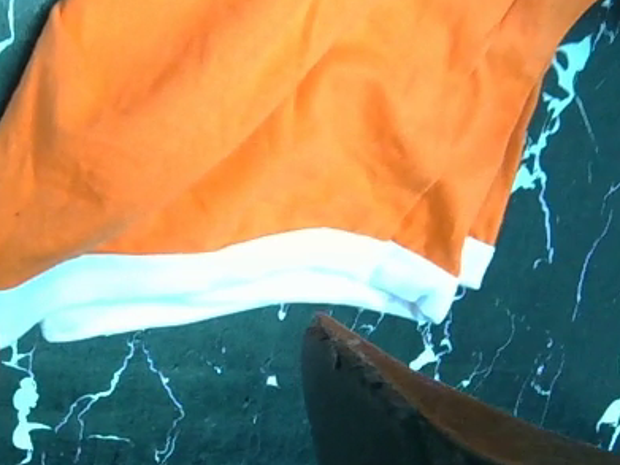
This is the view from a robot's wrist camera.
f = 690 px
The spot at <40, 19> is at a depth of 19.0 cm.
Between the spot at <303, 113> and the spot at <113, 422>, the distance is 13.1 cm.
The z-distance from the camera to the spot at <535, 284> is 33.6 cm.
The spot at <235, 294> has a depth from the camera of 23.9 cm.
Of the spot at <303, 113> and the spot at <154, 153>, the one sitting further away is the spot at <303, 113>.
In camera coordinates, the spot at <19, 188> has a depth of 17.2 cm.
